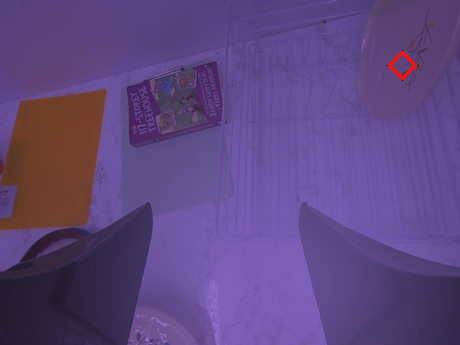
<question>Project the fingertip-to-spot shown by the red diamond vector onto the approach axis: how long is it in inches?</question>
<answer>10.0 inches.</answer>
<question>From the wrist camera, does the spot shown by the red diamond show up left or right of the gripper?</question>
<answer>Right.</answer>
